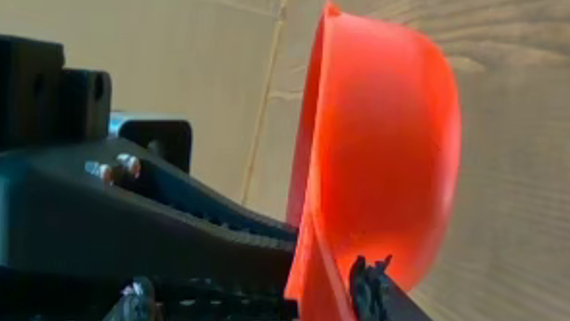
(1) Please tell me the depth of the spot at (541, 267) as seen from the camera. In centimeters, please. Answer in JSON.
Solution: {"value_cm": 35.6}
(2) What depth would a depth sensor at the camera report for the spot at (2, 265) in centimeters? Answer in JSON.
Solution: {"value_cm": 11.4}
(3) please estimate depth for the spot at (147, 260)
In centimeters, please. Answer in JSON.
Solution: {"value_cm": 12.2}
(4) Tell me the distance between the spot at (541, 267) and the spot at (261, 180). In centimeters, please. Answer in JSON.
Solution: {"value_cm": 53.6}
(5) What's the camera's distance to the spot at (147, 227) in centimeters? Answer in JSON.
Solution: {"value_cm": 12.1}
